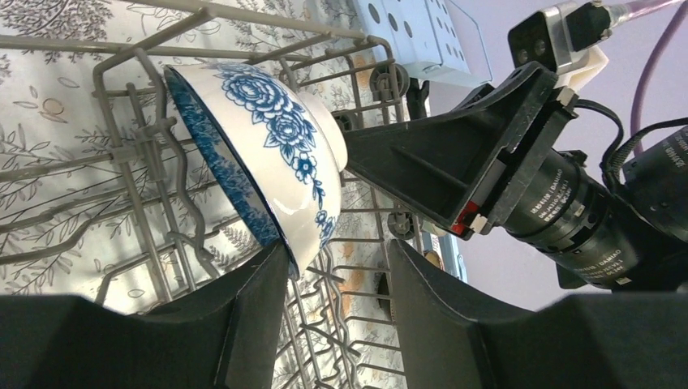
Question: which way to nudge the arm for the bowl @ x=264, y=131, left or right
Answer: left

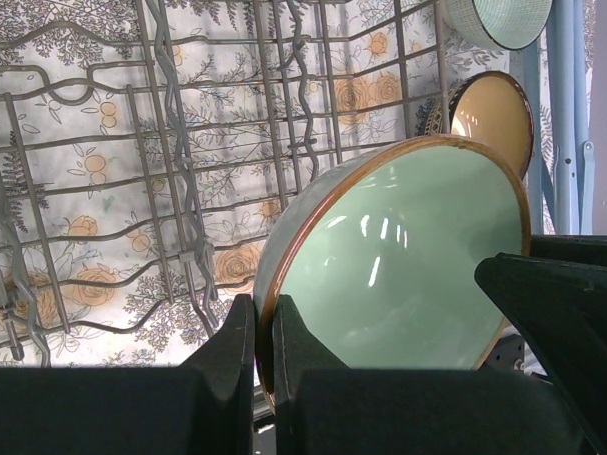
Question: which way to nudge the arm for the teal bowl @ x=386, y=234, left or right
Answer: right

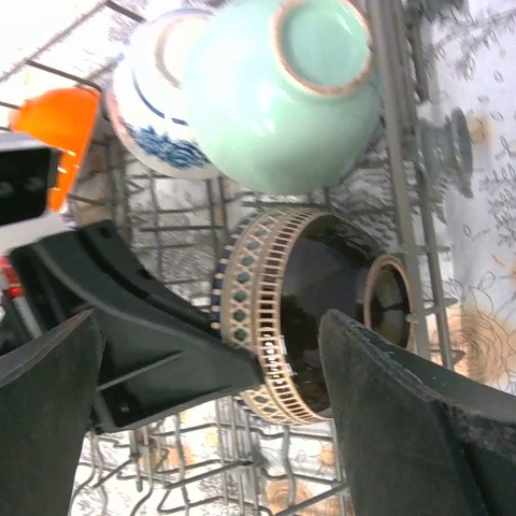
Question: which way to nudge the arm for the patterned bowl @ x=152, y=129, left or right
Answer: left

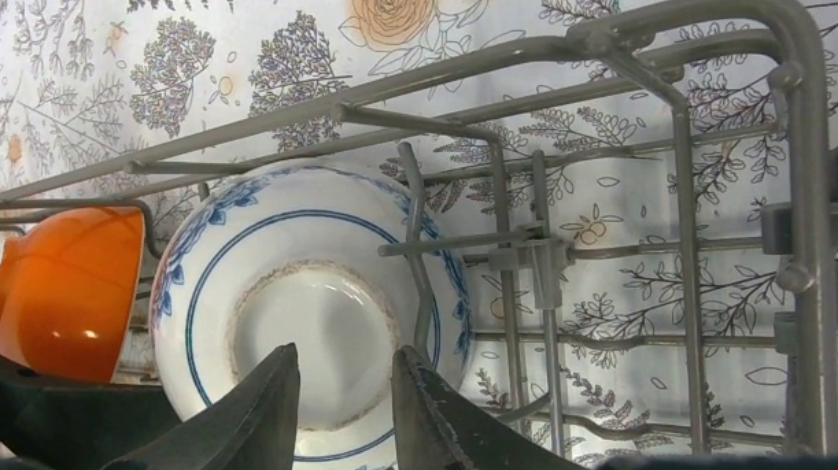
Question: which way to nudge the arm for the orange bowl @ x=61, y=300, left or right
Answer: left

